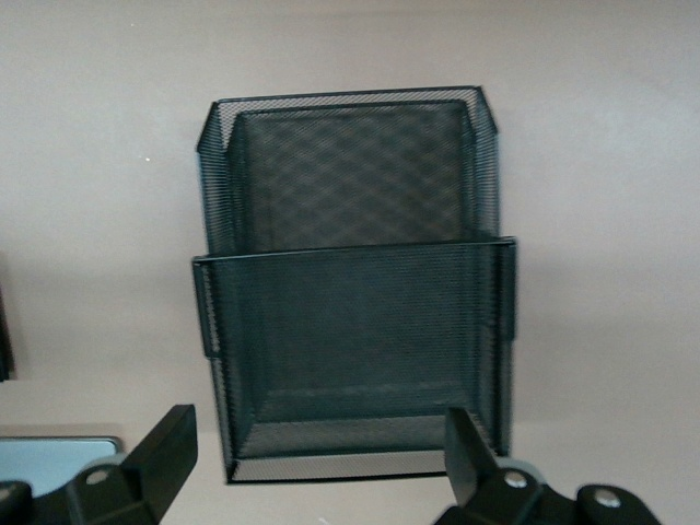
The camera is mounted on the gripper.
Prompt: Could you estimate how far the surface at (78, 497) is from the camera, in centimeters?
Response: It's about 9.9 centimeters away.

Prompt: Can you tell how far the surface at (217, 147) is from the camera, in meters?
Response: Roughly 0.376 meters from the viewpoint.

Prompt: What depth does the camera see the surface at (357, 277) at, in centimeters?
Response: It's roughly 47.7 centimeters from the lens.

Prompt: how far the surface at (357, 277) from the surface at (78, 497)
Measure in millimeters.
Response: ~387 millimeters

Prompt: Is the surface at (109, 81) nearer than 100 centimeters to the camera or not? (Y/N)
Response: Y

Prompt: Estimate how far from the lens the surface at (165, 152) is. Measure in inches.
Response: It's about 18.2 inches away.

